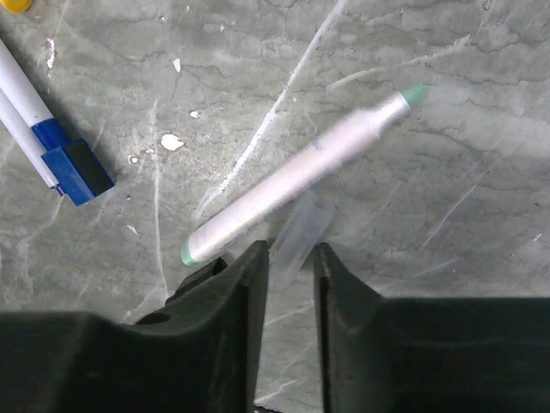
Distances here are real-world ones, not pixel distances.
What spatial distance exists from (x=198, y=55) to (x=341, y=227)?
0.269 ft

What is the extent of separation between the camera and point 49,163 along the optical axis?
0.15 m

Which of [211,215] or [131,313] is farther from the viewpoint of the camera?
[131,313]

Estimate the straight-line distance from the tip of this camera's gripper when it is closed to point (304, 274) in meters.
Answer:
0.02

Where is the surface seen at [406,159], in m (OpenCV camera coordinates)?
(0.047, -0.017, 0.131)

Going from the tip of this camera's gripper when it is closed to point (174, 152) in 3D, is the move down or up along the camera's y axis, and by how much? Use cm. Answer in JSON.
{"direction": "up", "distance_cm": 3.9}

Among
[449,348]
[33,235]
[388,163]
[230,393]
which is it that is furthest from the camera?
[33,235]

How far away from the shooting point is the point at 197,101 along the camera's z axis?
0.454ft

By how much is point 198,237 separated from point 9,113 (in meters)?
0.08

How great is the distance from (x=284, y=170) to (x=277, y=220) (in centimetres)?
2.1

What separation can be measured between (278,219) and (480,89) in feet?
0.28

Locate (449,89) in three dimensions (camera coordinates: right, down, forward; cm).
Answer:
(5.8, -3.9, 11.8)

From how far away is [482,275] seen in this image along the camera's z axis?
0.469 feet

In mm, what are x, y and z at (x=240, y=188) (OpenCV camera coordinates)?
(-13, -7, 150)

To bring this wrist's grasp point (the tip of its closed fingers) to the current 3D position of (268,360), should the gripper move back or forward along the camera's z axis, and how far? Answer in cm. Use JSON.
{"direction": "forward", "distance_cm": 3.7}

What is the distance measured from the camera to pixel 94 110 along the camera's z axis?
0.487 feet

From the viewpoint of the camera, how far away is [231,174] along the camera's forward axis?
14.8cm

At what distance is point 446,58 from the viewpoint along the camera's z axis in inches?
4.50

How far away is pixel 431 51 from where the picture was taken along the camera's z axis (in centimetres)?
11.4

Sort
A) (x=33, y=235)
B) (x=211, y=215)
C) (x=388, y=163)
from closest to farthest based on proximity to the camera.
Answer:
(x=388, y=163) < (x=211, y=215) < (x=33, y=235)

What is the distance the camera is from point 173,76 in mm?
136

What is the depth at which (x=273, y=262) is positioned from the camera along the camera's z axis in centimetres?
16.0

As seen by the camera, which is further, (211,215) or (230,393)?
(211,215)

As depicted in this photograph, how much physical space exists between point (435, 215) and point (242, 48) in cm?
9.2

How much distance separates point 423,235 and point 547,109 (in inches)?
2.35

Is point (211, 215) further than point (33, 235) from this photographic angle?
No

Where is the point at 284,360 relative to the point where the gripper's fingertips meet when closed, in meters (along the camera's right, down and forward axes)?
(-0.002, 0.058, 0.035)
